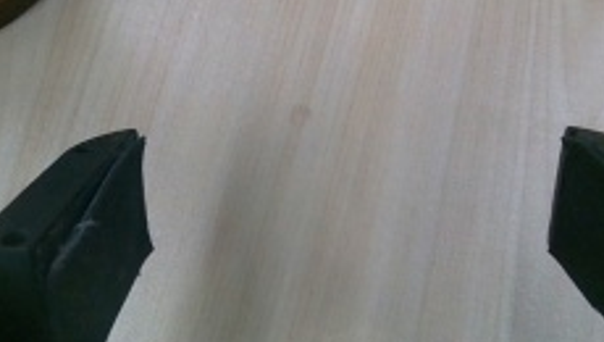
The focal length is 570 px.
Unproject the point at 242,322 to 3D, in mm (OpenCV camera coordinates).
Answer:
(-15, 38, 146)

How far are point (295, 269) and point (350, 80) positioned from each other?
0.05 meters

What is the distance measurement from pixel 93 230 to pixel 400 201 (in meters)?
0.10

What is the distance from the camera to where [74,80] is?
0.15 m

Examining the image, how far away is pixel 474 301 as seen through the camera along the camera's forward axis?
15.2cm

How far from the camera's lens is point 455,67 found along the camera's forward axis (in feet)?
0.54

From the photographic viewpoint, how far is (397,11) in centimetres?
16.6

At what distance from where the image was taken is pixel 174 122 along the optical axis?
0.15m

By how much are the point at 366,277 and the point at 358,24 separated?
7.1cm

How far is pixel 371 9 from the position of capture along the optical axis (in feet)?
0.54

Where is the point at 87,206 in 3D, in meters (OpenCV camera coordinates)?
(-0.029, 0.005, 0.077)

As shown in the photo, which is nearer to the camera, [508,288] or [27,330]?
[27,330]

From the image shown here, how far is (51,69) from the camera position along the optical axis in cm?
15.4

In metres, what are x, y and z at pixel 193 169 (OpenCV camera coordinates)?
(-0.029, -0.001, 0.152)

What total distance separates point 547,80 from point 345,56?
0.196 ft

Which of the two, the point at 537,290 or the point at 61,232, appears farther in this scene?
the point at 537,290

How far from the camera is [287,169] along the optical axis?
6.07 inches

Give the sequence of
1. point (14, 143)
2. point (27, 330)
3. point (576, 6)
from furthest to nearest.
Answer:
1. point (576, 6)
2. point (14, 143)
3. point (27, 330)

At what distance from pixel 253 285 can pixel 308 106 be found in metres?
0.05

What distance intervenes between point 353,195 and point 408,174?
0.054 ft

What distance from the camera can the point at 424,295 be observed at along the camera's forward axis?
0.496 ft

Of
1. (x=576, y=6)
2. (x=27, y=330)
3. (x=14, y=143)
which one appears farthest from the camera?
(x=576, y=6)

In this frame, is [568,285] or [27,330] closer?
[27,330]
